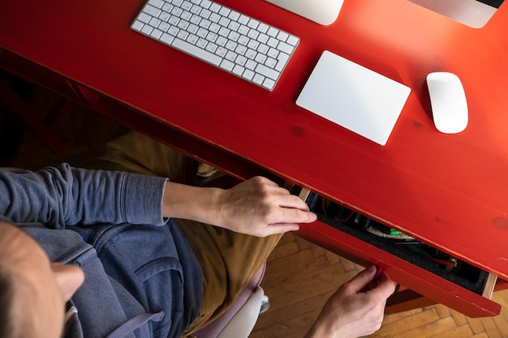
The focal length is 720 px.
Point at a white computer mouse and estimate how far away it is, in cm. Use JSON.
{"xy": [448, 102], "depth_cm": 128.7}
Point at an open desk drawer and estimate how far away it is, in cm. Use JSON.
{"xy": [401, 258], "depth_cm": 131.2}
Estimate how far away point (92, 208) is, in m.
1.27
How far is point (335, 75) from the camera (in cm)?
132.1
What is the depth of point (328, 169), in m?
1.27
